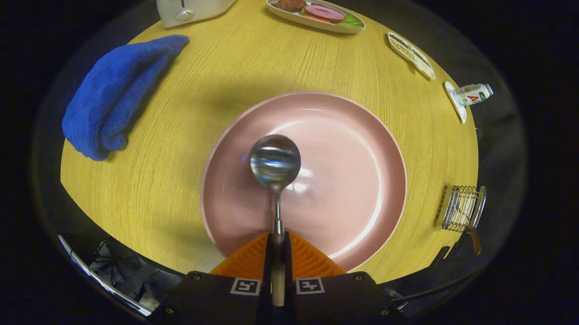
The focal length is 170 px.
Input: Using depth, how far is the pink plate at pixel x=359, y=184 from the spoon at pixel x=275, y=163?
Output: 100 millimetres
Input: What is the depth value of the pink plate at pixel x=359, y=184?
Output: 171 millimetres
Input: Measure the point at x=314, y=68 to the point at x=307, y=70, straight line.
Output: 11 millimetres
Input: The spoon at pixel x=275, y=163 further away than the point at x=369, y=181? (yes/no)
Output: no
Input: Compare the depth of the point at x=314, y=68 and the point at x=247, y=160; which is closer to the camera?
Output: the point at x=247, y=160
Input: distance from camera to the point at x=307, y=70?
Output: 176 millimetres
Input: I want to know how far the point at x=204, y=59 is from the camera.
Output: 152 millimetres
